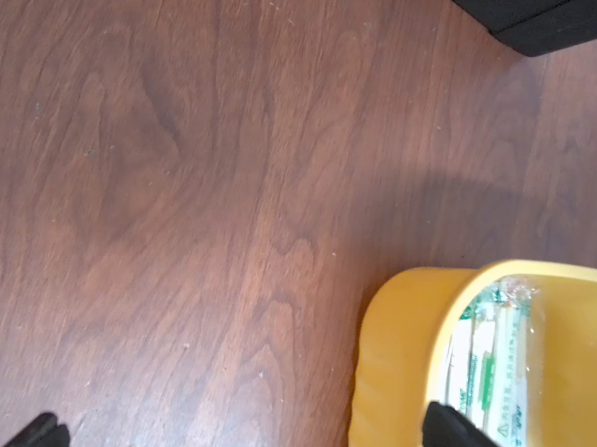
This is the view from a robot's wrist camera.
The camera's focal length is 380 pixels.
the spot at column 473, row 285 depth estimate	17 cm.
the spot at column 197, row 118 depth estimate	18 cm.
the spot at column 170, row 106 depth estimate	17 cm.
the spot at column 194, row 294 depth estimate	18 cm.
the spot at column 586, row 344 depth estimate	25 cm.
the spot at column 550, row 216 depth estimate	29 cm.
